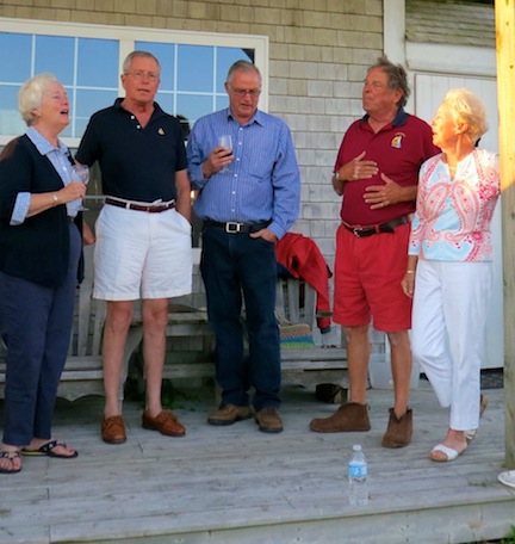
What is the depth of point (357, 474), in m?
2.512
